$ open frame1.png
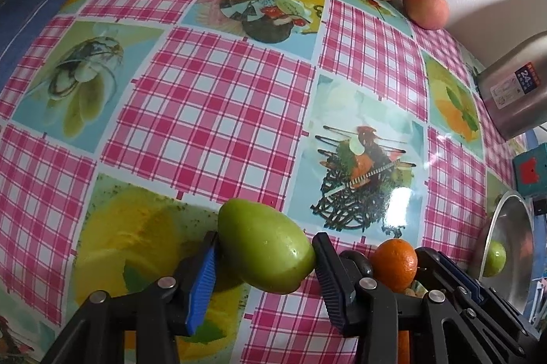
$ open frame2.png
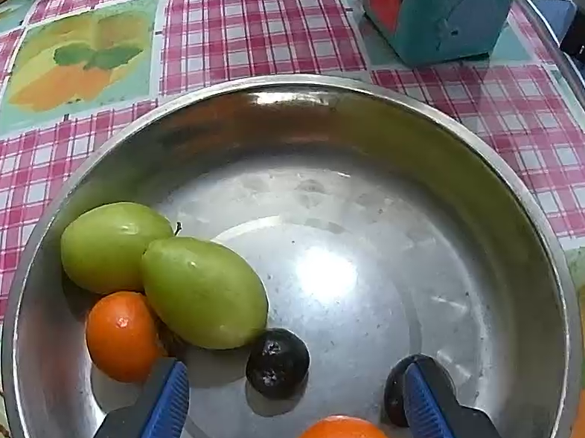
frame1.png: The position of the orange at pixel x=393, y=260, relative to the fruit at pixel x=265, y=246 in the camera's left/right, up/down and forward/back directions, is 8 centimeters to the right, 2 centimeters down and 2 centimeters forward.
